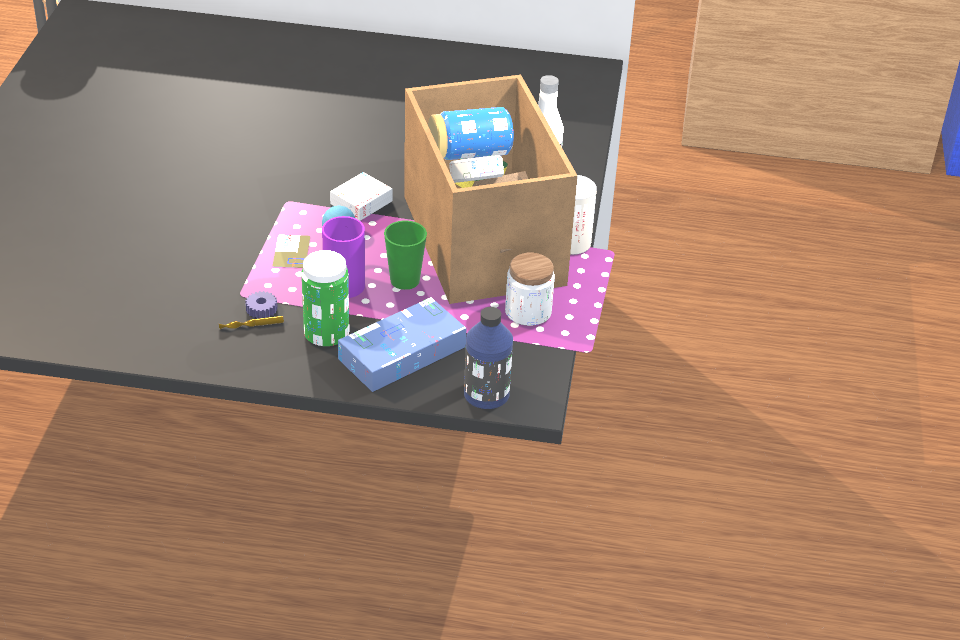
| the cup at (405, 253) camera range | 2.60 meters. |
| 3D distance between the spot at (493, 183) and the box at (362, 195) | 0.28 meters. |
| the gear at (261, 304) distance from the spot at (343, 286) | 0.18 meters. |
| true distance the spot at (342, 418) to the cup at (405, 253) | 0.79 meters. |
